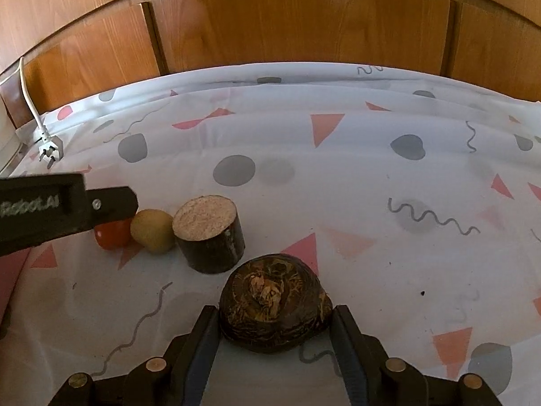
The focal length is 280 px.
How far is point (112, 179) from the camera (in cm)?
19.8
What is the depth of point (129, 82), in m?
0.307
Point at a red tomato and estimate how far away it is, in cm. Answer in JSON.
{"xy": [113, 235], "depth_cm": 14.2}
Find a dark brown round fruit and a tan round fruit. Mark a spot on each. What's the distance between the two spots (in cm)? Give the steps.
Dark brown round fruit: at (274, 304), depth: about 10.2 cm
Tan round fruit: at (152, 231), depth: about 14.0 cm
Difference in the image plane: about 7.3 cm
Depth difference = 14.0 - 10.2 = 3.8 cm
Straight-line distance = sqrt(difference in the image plane^2 + depth difference^2) = sqrt(7.3^2 + 3.8^2) = 8.2 cm
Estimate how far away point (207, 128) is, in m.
0.199
